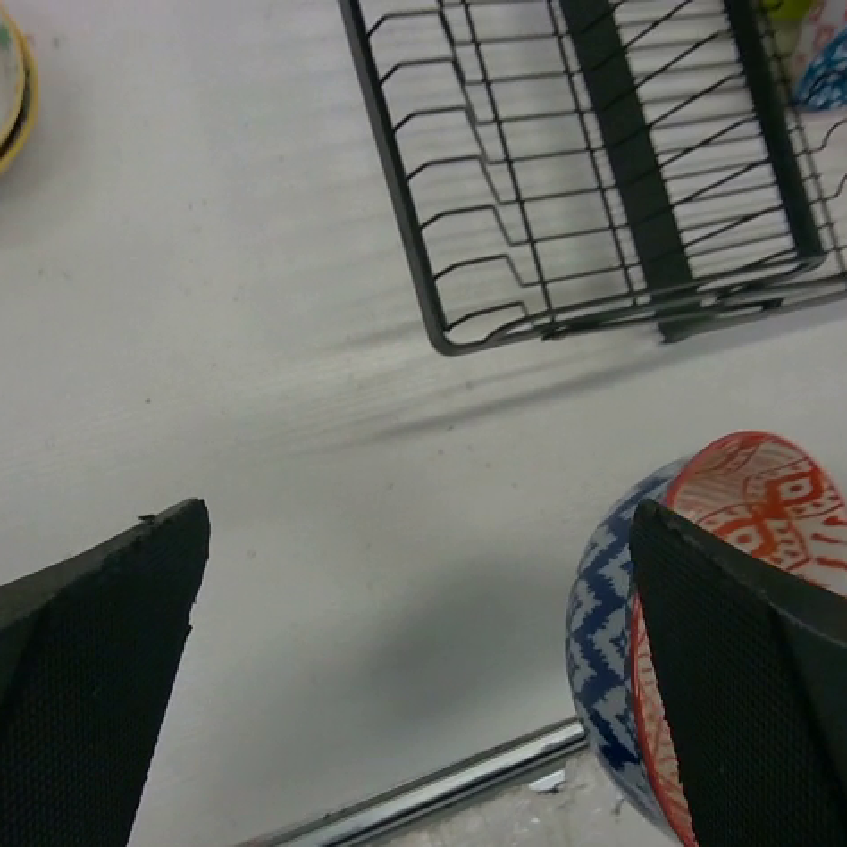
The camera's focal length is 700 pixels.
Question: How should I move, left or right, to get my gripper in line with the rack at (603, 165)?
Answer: Easy: right.

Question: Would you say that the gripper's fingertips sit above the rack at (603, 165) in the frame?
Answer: No.

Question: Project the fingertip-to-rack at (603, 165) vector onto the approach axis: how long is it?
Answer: 358 mm ahead.

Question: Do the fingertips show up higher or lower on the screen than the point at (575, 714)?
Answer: In the frame, the fingertips appear higher than the point at (575, 714).

